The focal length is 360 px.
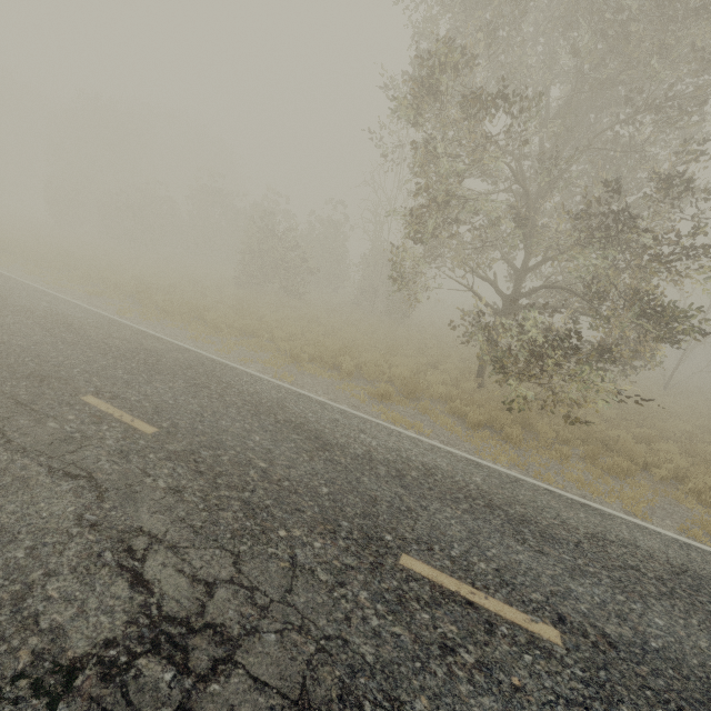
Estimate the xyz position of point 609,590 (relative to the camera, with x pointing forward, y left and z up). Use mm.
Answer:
(4527, -3233, -2992)

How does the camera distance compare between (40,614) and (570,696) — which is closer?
(40,614)

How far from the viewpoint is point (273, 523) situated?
432 centimetres

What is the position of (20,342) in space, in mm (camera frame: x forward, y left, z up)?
(7488, 7055, 269)

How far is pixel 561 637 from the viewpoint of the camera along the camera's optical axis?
12.2 feet

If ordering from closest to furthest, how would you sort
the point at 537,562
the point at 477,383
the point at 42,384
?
1. the point at 537,562
2. the point at 42,384
3. the point at 477,383

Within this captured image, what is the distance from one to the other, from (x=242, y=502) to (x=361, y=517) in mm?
1567

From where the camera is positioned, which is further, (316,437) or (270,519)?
(316,437)

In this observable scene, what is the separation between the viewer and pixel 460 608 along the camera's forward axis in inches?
149

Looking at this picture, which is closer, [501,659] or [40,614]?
[40,614]

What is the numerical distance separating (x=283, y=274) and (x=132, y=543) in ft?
62.7

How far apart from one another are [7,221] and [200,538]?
33924mm

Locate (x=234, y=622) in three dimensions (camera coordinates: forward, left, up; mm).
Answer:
(3160, 1071, -2375)

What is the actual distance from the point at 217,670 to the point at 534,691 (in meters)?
2.75

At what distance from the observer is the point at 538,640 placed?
3.63 meters

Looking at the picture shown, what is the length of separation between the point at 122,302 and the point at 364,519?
1296cm

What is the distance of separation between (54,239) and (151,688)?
1117 inches

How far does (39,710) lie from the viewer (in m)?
2.39

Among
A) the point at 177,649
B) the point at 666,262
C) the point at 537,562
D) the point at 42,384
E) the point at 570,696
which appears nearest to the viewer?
the point at 177,649

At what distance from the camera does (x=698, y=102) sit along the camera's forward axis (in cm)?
875
